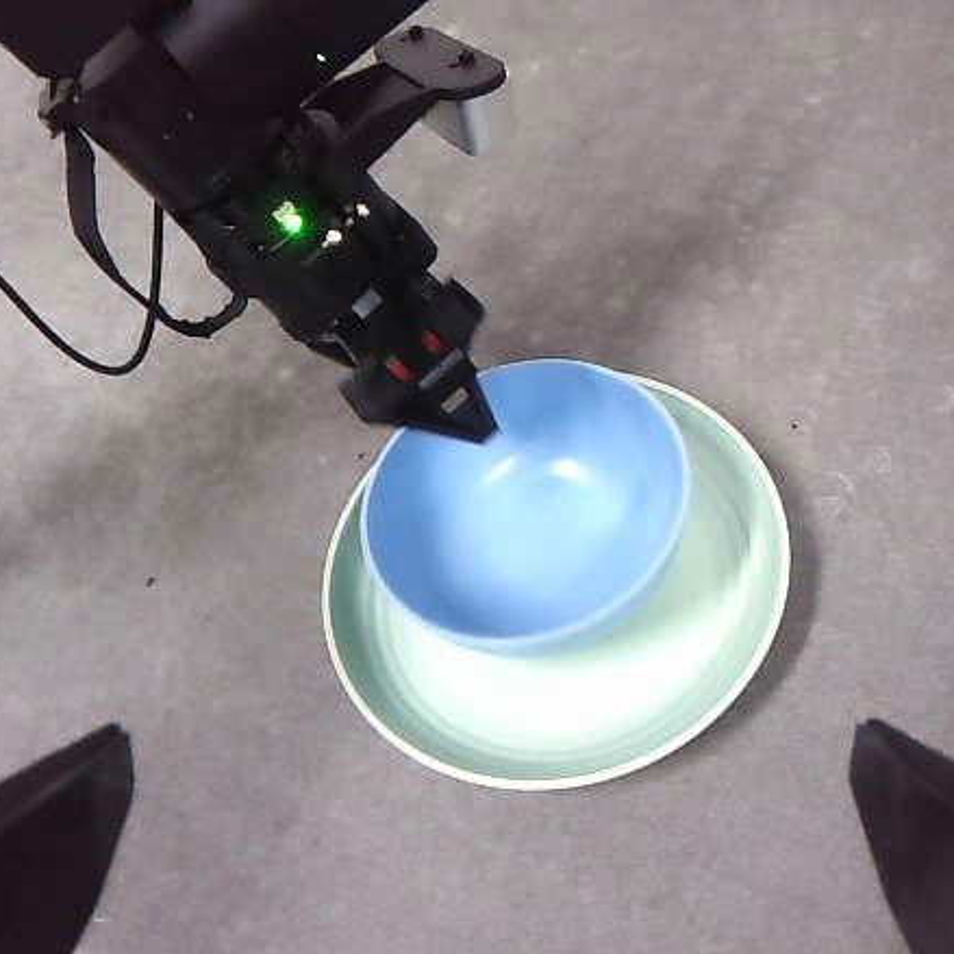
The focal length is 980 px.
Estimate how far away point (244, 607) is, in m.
0.469
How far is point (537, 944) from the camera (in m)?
0.362
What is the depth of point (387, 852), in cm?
39.3
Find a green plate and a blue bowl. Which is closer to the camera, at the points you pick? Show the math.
Green plate: at (563, 718), depth ≈ 40.3 cm
Blue bowl: at (520, 542), depth ≈ 44.9 cm
Depths: 40.3 < 44.9
Closer: green plate
